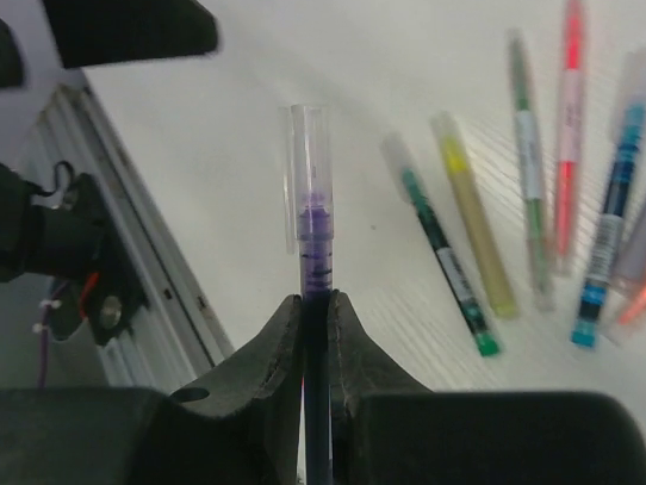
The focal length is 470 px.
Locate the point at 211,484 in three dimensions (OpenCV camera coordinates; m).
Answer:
(-0.010, 0.021, 0.042)

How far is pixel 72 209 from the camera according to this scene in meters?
0.50

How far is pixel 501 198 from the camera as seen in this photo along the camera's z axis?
0.795 ft

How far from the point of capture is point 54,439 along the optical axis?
0.03 m

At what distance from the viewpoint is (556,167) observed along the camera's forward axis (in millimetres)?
228

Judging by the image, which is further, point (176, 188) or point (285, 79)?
point (176, 188)

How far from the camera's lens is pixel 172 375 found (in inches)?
14.49

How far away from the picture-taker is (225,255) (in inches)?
14.24

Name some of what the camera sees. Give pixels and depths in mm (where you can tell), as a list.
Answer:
- thin purple pen [315,266]: 132 mm
- clear translucent cap [305,168]

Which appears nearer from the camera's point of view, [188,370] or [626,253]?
[626,253]

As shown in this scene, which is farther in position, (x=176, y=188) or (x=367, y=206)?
(x=176, y=188)

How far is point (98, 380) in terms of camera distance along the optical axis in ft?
1.39

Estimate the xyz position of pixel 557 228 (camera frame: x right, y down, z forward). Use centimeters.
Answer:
(11.1, -0.7, 22.0)

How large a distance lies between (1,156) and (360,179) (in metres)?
0.59

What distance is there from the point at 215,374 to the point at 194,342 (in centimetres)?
29.1

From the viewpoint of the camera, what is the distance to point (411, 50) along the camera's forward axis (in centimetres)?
29.8

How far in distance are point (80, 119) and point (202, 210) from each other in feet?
0.96

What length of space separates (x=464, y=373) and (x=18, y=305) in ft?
1.74
